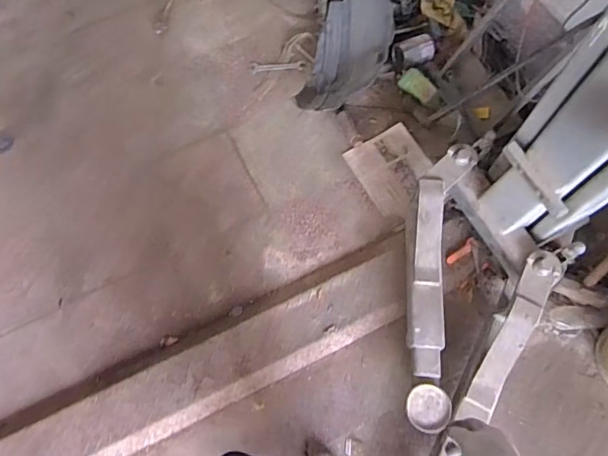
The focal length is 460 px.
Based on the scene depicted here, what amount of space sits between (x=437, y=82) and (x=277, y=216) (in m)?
0.810

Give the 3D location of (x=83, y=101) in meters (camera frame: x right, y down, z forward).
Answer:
(-0.936, -0.535, 1.930)

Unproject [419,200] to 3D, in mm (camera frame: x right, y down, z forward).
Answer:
(359, -86, 1459)

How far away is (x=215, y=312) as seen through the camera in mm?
1574

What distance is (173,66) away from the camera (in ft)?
6.357

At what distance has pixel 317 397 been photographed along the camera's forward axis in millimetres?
1481

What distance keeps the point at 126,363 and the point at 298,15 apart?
5.153ft

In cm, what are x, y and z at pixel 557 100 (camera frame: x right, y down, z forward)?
(60.8, -30.7, 112.8)

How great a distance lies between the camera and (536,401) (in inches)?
56.35

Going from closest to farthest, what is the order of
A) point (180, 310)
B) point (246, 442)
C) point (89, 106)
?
point (246, 442) < point (180, 310) < point (89, 106)

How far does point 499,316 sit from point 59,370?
1.435m

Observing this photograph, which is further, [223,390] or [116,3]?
[116,3]

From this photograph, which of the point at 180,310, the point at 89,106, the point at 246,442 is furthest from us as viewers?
the point at 89,106

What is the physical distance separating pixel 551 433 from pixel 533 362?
0.202 metres

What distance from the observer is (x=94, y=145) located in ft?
6.157

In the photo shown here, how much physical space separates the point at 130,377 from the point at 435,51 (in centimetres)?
163.9

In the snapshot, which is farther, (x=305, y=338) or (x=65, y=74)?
(x=65, y=74)

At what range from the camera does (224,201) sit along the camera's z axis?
1732 millimetres

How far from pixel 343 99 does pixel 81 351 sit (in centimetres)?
130.6

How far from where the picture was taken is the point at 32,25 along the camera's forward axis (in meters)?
2.068

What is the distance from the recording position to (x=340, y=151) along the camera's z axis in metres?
1.753

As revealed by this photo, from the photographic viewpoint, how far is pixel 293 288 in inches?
62.72
